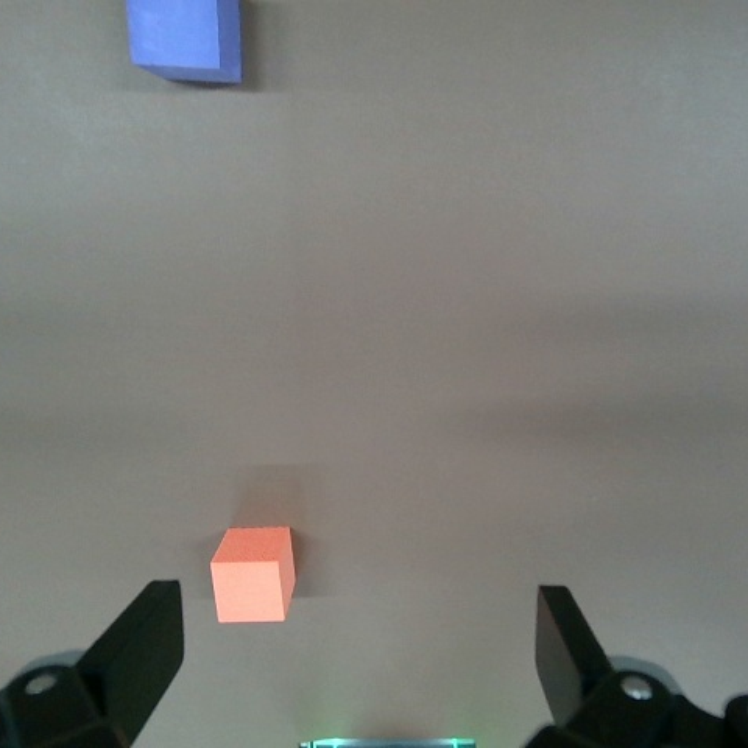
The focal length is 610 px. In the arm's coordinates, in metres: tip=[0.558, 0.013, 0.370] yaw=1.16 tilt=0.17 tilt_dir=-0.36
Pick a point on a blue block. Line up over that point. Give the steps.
Blue block: at (184, 39)
Going straight down, the gripper lands at: (383, 324)
Offset right in the image ≈ -0.127 m
Offset up in the image ≈ 0.209 m
Image right, in the arm's axes = (cos(yaw), sin(yaw)) = (cos(1.16), sin(1.16)) = (0.399, 0.917)
Image up, in the arm's axes = (-sin(yaw), cos(yaw)) = (-0.917, 0.399)
Move = offset right * image right + offset up * image up = -0.127 * (0.399, 0.917) + 0.209 * (-0.917, 0.399) = (-0.242, -0.033) m
New position = tip + move = (0.558, 0.013) + (-0.242, -0.033) = (0.316, -0.020) m
Length of the move = sqrt((-0.242)^2 + (-0.033)^2) = 0.244 m
Lined up before the move (within 0.02 m)? 0.244 >= 0.02, so no
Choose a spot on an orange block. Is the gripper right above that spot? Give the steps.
Orange block: at (253, 572)
Going straight down, the gripper lands at: (383, 324)
Offset right in the image ≈ -0.119 m
Offset up in the image ≈ -0.209 m
Image right, in the arm's axes = (cos(yaw), sin(yaw)) = (cos(1.16), sin(1.16)) = (0.399, 0.917)
Image up, in the arm's axes = (-sin(yaw), cos(yaw)) = (-0.917, 0.399)
Move = offset right * image right + offset up * image up = -0.119 * (0.399, 0.917) + (-0.209) * (-0.917, 0.399) = (0.144, -0.193) m
New position = tip + move = (0.558, 0.013) + (0.144, -0.193) = (0.702, -0.180) m
Length of the move = sqrt(0.144^2 + (-0.193)^2) = 0.241 m
Lined up (within 0.02 m)? 0.241 >= 0.02, so no
